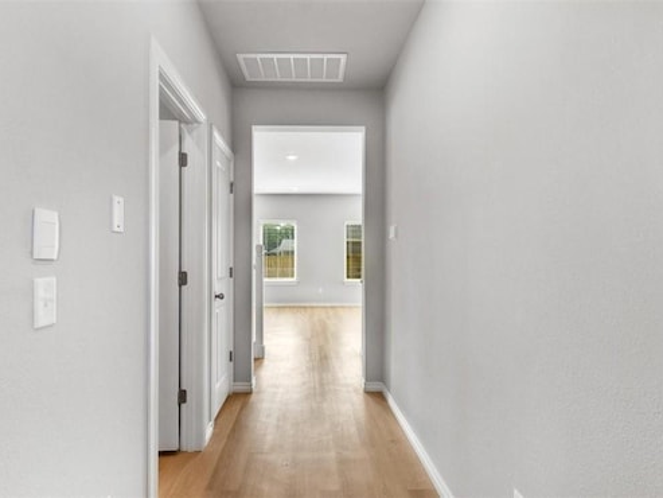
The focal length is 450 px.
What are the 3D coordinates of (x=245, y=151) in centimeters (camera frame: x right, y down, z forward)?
(-74, -84, 385)

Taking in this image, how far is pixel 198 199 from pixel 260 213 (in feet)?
25.0

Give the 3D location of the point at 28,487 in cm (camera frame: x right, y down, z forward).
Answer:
(-68, 53, 99)

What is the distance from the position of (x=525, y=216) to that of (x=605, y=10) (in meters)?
0.58

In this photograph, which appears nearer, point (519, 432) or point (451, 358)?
point (519, 432)

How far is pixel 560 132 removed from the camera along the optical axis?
1.20 metres

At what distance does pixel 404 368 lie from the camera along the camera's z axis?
3.05 meters

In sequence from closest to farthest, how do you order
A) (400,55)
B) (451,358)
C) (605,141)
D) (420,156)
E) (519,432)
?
(605,141) < (519,432) < (451,358) < (420,156) < (400,55)

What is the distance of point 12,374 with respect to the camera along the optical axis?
93 cm

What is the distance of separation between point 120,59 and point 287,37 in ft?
5.51

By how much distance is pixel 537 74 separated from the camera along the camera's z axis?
1.32 metres

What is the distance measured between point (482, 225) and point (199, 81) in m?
1.84

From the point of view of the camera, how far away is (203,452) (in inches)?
104

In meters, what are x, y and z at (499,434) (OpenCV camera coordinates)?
(0.59, 0.65, 1.59)

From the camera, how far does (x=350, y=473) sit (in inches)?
95.1

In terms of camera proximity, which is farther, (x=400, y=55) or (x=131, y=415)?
(x=400, y=55)

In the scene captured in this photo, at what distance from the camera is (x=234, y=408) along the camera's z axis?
3.40 m

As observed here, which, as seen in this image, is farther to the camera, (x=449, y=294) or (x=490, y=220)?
(x=449, y=294)

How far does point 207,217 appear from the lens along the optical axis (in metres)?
2.81

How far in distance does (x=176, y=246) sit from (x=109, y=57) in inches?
57.2

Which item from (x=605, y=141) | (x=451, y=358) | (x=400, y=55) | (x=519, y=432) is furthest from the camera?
(x=400, y=55)

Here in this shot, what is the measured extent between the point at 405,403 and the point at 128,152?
7.62ft

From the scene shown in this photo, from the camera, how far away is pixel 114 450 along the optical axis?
4.69 feet
